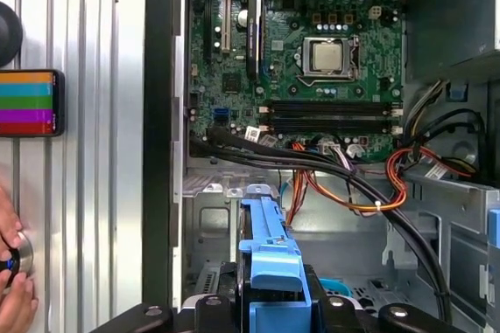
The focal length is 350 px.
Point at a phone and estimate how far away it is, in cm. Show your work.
Pixel: (10, 102)
Endpoints: (15, 70), (15, 136)
Apparent size = 136 - 70 = 66 px
Actual size ≈ 7.8 cm
Depth = focal length * actual size / apparent size = 350 * 7.8 / 66 = 41.4 cm
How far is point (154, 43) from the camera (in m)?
0.241
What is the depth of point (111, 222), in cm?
41.9
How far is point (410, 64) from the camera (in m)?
0.398
